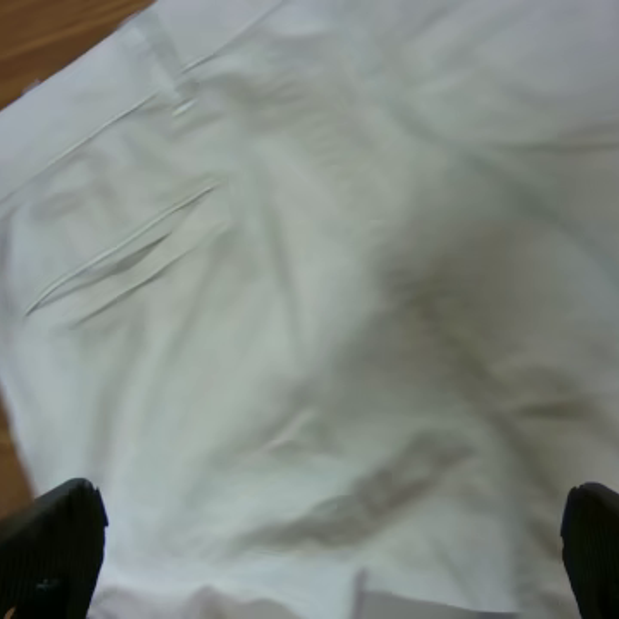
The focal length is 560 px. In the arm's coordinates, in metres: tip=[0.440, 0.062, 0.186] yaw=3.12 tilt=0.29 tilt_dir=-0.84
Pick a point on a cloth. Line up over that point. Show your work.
Cloth: at (418, 260)
Spot straight below the gripper: (412, 297)
Offset right in the picture ≈ 0.003 m
Offset up in the picture ≈ 0.019 m
Picture right, in the arm's axes = (cos(yaw), sin(yaw)) = (cos(3.12), sin(3.12)) = (-1.000, 0.022)
Picture up, in the arm's axes = (-sin(yaw), cos(yaw)) = (-0.022, -1.000)
Move = offset right × picture right + offset up × picture up = 0.003 × (-1.000, 0.022) + 0.019 × (-0.022, -1.000) = (-0.003, -0.019) m
Goal = tip + move = (0.440, 0.062) + (-0.003, -0.019) = (0.437, 0.043) m
Distance to move = √((-0.003)² + (-0.019)²) = 0.019 m
Lined up before the move (within 0.02 m)? 0.019 < 0.02, so yes
